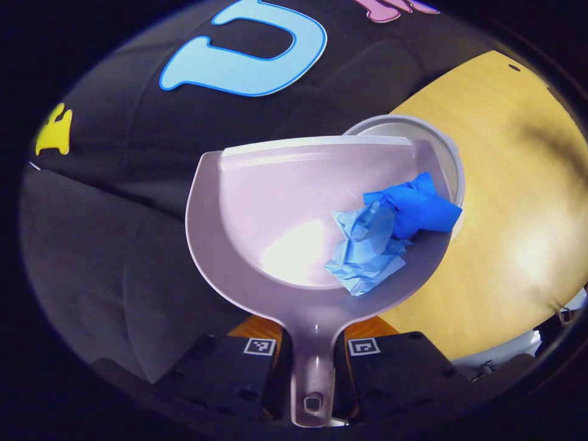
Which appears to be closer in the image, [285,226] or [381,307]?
[381,307]

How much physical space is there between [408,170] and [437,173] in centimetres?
2.5

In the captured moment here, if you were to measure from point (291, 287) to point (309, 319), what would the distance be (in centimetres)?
3.9

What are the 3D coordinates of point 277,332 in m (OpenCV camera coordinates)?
(-0.010, 0.067, 0.088)

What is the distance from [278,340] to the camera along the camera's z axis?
0.263 ft

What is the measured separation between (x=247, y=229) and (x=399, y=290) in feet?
0.389

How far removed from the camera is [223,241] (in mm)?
144

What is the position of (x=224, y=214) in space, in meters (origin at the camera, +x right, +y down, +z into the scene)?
(-0.057, -0.006, 0.153)

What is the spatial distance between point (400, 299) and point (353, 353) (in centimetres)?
5.1

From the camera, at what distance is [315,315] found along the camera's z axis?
10.5 cm

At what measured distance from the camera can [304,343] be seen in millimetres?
87

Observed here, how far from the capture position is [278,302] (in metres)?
0.118

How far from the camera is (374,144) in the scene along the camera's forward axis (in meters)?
0.129

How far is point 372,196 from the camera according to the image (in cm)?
13.0

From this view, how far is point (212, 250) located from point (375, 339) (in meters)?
0.119

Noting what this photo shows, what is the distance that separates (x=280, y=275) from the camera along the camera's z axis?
143 mm

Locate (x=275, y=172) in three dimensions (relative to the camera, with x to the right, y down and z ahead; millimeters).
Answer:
(-14, -42, 146)

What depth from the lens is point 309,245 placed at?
0.142 meters

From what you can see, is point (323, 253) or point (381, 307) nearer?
point (381, 307)

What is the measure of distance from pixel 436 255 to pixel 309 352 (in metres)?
0.102

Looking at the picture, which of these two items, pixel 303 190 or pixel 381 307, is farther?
pixel 303 190
